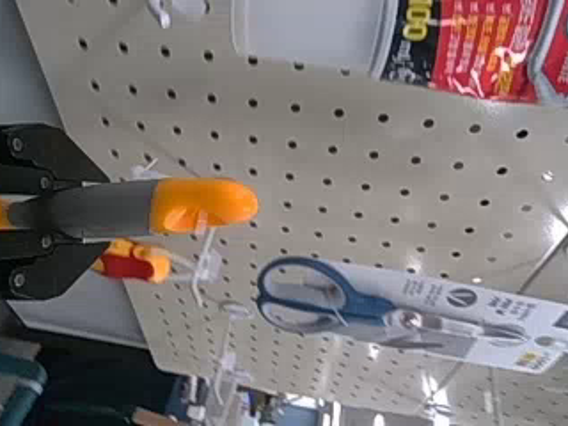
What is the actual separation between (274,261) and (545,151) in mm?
188

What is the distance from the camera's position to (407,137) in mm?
260

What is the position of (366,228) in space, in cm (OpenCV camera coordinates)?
(6.8, 1.3, 32.2)

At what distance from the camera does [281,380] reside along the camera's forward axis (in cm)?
55.8

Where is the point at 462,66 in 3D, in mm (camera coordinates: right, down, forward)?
(59, -49, 131)

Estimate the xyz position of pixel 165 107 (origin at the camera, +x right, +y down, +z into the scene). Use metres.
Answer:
(-0.084, -0.075, 0.272)

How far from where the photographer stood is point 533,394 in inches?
18.80

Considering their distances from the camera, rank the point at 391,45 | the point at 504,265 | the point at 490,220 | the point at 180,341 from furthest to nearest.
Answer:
the point at 180,341 > the point at 504,265 > the point at 490,220 > the point at 391,45

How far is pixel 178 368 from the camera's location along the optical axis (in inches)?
22.92

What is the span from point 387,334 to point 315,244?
104 mm

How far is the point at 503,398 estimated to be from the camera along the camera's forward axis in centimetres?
49.5

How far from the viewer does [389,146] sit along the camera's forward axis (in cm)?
26.7

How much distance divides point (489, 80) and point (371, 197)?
0.167 metres

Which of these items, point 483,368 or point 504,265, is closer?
point 504,265

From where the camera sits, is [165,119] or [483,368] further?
[483,368]

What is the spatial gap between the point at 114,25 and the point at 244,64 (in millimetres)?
85

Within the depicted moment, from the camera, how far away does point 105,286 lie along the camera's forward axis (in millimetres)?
507

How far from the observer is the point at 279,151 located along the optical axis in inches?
11.15

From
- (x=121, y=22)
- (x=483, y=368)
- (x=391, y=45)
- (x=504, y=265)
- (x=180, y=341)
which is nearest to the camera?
(x=391, y=45)

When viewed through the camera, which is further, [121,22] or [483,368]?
[483,368]

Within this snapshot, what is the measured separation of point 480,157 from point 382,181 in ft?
0.214

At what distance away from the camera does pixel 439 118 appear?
248 mm

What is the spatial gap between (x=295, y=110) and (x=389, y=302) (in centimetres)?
14.1
